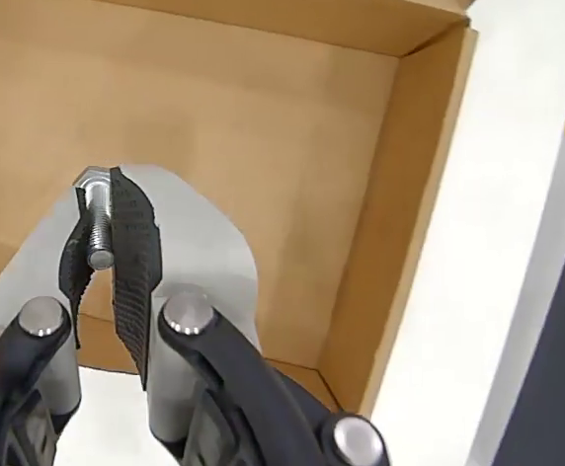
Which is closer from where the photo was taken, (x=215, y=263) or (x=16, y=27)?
(x=215, y=263)

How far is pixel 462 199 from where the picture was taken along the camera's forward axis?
33.4cm

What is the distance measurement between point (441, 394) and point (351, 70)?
0.724 ft

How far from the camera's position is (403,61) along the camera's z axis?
30.2 cm

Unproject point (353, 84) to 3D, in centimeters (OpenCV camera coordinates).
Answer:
(4.1, -9.0, 30.4)

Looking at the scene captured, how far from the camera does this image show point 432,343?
348mm

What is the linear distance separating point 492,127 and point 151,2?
225mm

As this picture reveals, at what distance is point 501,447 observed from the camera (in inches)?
50.40

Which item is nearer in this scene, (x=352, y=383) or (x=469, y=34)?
(x=469, y=34)

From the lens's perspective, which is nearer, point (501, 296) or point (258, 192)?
point (258, 192)

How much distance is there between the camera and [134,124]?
0.935 ft

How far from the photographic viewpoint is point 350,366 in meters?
0.290

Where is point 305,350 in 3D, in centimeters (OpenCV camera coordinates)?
(1.2, 7.7, 32.8)

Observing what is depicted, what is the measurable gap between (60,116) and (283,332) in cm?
20.1

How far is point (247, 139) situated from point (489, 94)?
15.2 centimetres

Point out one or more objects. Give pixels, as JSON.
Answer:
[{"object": "bolt", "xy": [96, 230]}]

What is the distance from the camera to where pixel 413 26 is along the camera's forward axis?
26.2 cm

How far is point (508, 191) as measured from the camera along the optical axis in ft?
1.113
